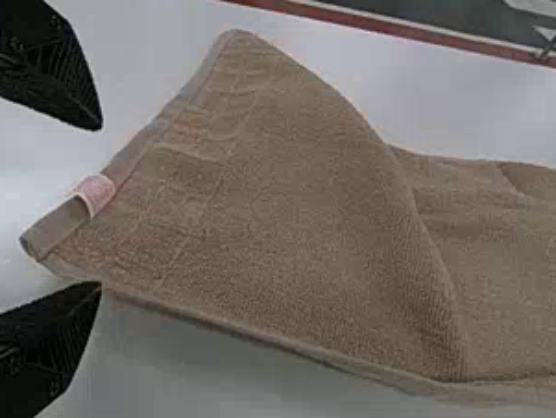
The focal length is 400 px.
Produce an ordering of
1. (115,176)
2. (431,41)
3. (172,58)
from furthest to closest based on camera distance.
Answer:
(431,41), (172,58), (115,176)

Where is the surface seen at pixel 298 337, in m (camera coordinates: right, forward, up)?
(0.010, 0.212, -0.068)

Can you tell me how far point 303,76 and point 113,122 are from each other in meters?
0.171

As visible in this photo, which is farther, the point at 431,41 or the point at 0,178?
the point at 431,41

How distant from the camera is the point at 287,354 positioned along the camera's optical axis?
206 millimetres

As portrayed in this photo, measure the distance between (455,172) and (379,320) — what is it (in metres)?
0.169

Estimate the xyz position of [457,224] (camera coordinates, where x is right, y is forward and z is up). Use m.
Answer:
(0.129, 0.299, -0.011)

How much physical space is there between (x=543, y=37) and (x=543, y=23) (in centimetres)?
41.6

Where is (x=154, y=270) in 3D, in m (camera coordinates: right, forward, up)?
(-0.069, 0.217, -0.034)

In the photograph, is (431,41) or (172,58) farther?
(431,41)

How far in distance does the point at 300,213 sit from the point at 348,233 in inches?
1.34

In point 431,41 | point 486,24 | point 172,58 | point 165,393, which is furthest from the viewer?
point 486,24

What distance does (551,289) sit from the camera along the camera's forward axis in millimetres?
279

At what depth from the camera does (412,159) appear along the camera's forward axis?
1.117 feet

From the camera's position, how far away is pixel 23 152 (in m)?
0.249

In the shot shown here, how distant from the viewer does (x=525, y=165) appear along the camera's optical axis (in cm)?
36.1

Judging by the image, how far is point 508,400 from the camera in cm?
22.1

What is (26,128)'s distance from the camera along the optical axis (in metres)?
0.264

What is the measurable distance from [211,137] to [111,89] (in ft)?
0.316

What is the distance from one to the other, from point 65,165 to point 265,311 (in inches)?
6.29

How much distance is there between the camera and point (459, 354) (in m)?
0.225

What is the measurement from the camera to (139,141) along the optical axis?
0.280m

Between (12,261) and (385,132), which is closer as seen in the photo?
(12,261)
